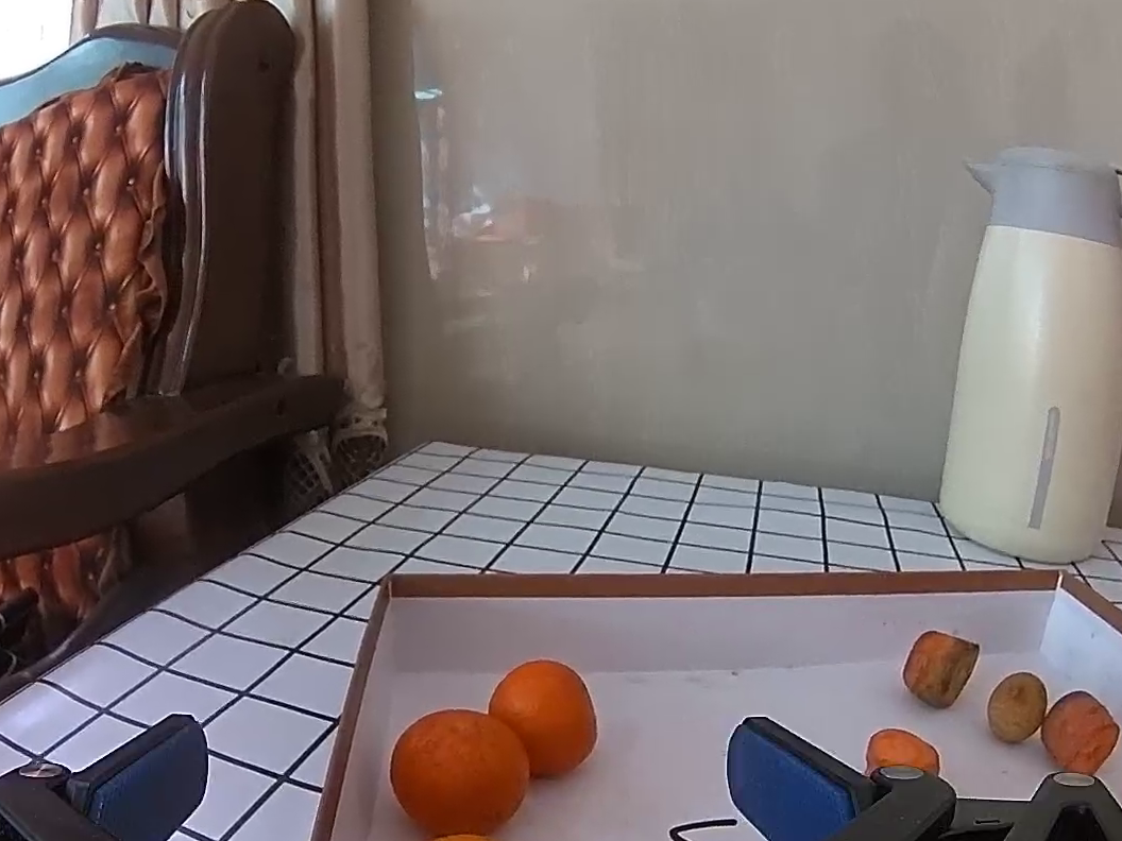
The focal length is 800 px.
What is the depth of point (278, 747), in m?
0.29
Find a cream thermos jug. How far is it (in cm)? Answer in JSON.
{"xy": [1046, 342], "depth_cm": 39.4}
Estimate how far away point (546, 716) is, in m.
0.26
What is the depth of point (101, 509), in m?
0.43
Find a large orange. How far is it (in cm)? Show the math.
Location: (544, 701)
Edge pixels: (515, 667), (582, 762)
Size in pixels = sqrt((582 - 515)**2 + (762 - 667)**2) = 116 px
Actual size ~ 4.0 cm
Distance from the camera = focal length * actual size / size in pixels = 800 * 4.0 / 116 = 27.6 cm
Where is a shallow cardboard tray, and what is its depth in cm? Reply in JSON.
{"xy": [639, 840], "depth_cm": 23.9}
